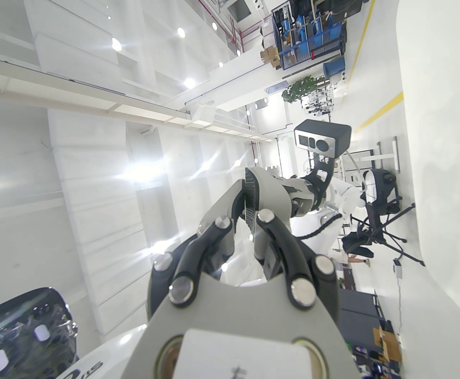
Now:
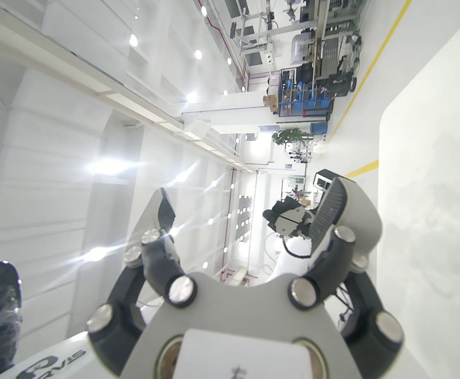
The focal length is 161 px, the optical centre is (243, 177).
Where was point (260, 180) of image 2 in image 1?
[282, 146]
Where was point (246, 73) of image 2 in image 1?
[236, 33]
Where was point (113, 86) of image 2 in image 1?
[116, 99]
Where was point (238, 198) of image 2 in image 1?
[265, 171]
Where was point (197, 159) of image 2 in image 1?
[215, 144]
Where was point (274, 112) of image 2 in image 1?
[276, 67]
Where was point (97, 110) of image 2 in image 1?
[114, 127]
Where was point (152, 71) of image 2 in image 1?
[144, 69]
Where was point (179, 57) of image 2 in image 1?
[163, 44]
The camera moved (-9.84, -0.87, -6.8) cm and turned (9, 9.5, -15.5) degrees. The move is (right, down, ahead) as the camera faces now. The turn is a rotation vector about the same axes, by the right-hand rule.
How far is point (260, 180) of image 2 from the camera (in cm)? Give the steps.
Same point in image 1: (282, 146)
Lens distortion: small
Corrected for the turn = (282, 146) rotated by (-9, -9.5, 15.5) degrees = (258, 179)
Parallax in x = 258 - 260 = -2 px, too small to triangulate
Depth by eye: about 823.6 cm
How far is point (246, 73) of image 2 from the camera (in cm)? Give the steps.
Same point in image 1: (236, 33)
Lens distortion: small
Corrected for the turn = (236, 33) rotated by (-9, -9.5, 15.5) degrees = (243, 72)
Parallax in x = 243 - 246 = -3 px, too small to triangulate
Depth by eye: about 755.9 cm
